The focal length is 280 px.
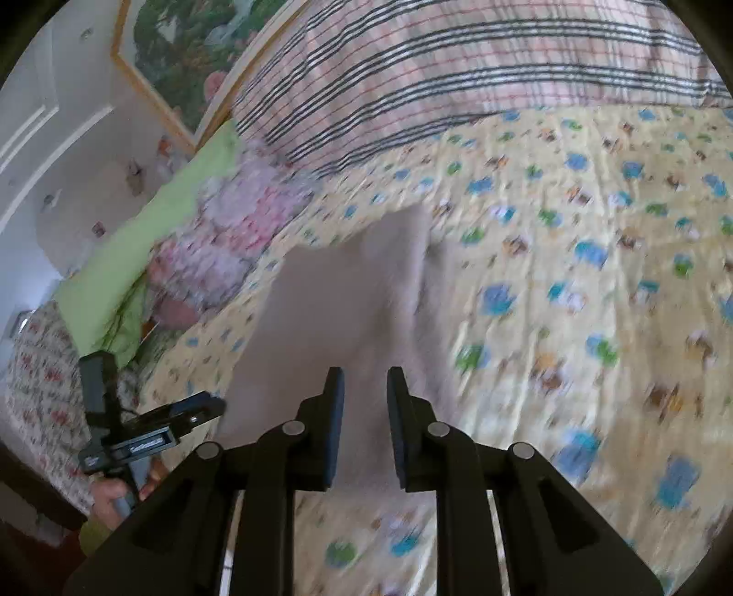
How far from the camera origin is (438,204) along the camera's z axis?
0.337m

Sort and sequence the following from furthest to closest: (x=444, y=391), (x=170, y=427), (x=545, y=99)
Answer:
(x=545, y=99), (x=170, y=427), (x=444, y=391)

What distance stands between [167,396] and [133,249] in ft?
1.105

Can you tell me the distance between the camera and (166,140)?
118.3 cm

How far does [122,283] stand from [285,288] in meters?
0.457

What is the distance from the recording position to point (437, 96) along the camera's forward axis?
1.217ft

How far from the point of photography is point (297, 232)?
558mm

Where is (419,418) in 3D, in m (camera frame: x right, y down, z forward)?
(0.018, 0.038, 0.087)

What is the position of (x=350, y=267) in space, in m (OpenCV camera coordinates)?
(-0.014, -0.035, 0.278)

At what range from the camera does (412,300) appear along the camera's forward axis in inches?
8.04

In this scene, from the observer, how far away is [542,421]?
0.145m

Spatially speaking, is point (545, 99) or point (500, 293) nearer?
point (500, 293)

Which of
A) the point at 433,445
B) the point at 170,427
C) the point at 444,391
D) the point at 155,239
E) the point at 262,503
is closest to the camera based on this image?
the point at 262,503

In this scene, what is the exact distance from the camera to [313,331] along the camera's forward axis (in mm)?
248

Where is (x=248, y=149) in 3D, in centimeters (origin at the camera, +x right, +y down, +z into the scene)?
(-31.6, -41.6, 63.7)

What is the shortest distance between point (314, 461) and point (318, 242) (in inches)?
17.40

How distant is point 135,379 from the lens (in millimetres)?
517

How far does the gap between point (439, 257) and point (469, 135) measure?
23.7 centimetres

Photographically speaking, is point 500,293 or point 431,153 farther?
point 431,153

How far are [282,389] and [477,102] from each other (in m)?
0.490

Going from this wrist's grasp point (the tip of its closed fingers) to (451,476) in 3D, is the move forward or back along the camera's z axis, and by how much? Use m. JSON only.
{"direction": "back", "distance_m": 0.071}

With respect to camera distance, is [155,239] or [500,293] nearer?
[500,293]

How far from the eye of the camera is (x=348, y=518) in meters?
0.162

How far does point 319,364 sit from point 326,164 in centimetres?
54.2

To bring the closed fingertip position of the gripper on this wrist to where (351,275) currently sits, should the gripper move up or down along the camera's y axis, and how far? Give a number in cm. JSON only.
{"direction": "up", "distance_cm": 6.2}

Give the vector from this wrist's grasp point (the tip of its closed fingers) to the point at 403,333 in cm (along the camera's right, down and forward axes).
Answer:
(2.4, -1.7, 5.2)

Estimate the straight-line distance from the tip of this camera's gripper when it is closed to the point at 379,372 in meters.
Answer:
0.048
